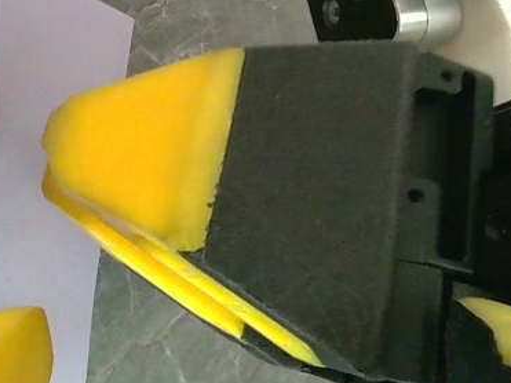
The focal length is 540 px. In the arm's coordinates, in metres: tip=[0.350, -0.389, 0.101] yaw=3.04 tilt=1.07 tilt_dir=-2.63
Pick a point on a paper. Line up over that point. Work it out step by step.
Paper: at (62, 47)
Spot straight below the gripper: (245, 332)
Gap right in the image ≈ 0.023 m (as if seen from straight overhead; perspective puts the point's pixel left of the landing spot)
Gap up in the image ≈ 0.067 m
Image right, in the arm's axes = (cos(yaw), sin(yaw)) = (cos(3.04), sin(3.04)) = (-0.995, 0.101)
Image up, in the arm's axes = (-sin(yaw), cos(yaw)) = (-0.101, -0.995)
Move = gap right · image right + gap up · image up = 0.023 · (-0.995, 0.101) + 0.067 · (-0.101, -0.995) = (-0.030, -0.064) m
Target = tip + move = (0.350, -0.389) + (-0.030, -0.064) = (0.320, -0.453) m
Distance to move = √((-0.030)² + (-0.064)²) = 0.071 m
Lined up before moving (within 0.02 m)? 0.071 ≥ 0.02, so no
